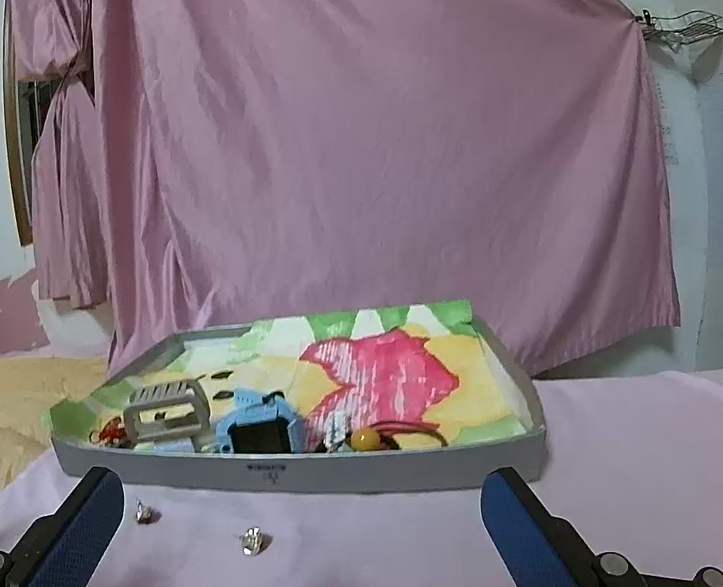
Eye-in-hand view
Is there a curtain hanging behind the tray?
Yes, there is.

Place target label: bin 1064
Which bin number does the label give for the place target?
Bin 1064

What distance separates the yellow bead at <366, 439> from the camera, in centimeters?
25 centimeters.

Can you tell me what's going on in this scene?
A shallow grey tray with a colorful painted lining sits on a pale pinkish cloth, holding a blue watch-like item, a grey slotted object and a few other small things. Two small shiny objects lie on the cloth in front of it, between the dark gripper fingers. A large pink curtain hangs in the background.

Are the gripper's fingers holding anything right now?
No, nothing.

